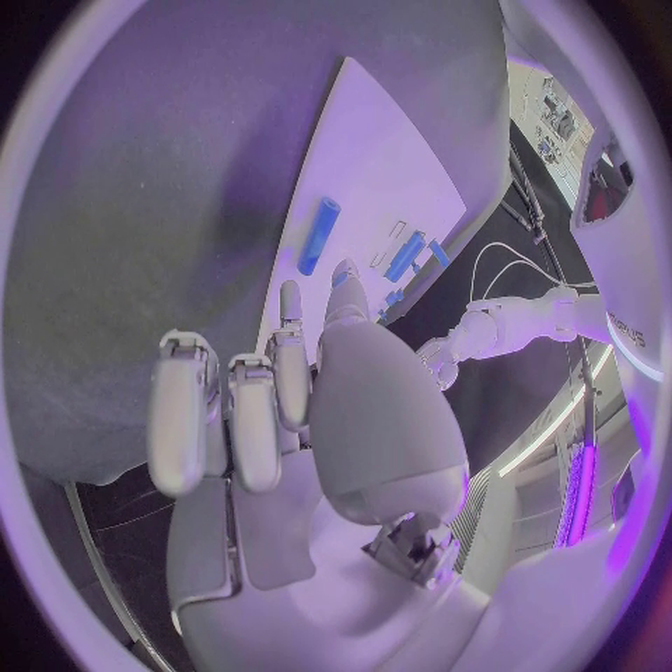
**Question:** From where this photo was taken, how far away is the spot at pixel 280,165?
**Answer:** Depth: 8.9 centimetres.

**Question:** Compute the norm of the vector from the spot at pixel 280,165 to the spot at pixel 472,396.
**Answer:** About 113.3 centimetres, straight-line.

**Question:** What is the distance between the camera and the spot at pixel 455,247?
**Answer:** Roughly 48.9 centimetres from the viewpoint.

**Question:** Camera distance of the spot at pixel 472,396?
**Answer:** It's 82.3 centimetres away.

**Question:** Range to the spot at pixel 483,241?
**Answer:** About 57.0 centimetres from the camera.

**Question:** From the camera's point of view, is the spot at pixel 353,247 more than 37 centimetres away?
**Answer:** no

